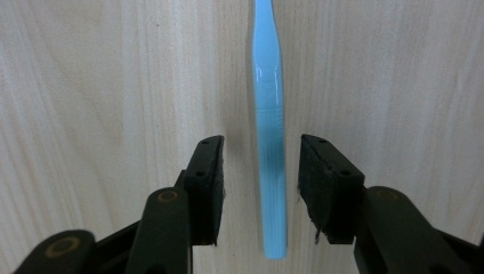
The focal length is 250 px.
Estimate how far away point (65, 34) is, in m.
0.112
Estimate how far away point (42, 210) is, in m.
0.141
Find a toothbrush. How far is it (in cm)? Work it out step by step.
Position in the image: (266, 51)
Opposite edges: (257, 130), (284, 128)
Apparent size = √((284 − 257)² + (130 − 128)²) = 27 px
Real size ≈ 1.2 cm
Depth = focal length × real size / apparent size = 250 × 1.2 / 27 = 11.1 cm
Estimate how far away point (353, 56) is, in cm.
11.2
